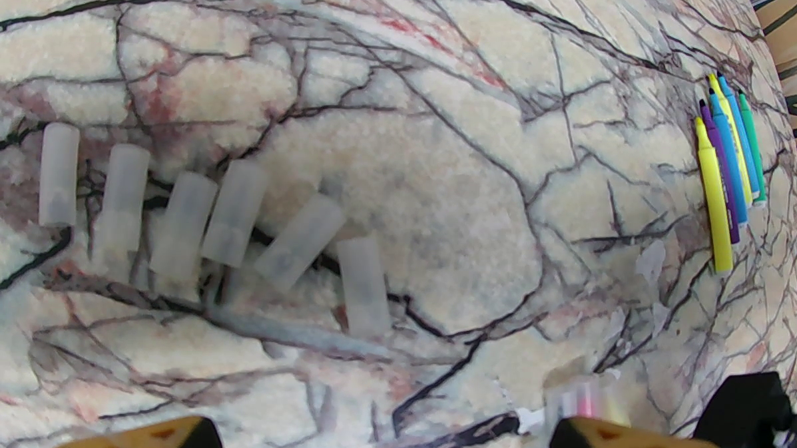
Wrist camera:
If a grasp were aimed at the exact centre of this view, on which side of the purple pen at column 714, row 138 would the gripper close, right or left?
=> left
If the gripper and the purple pen at column 714, row 138 were listed in the camera's left-to-right order, would the purple pen at column 714, row 138 come first?
=> no
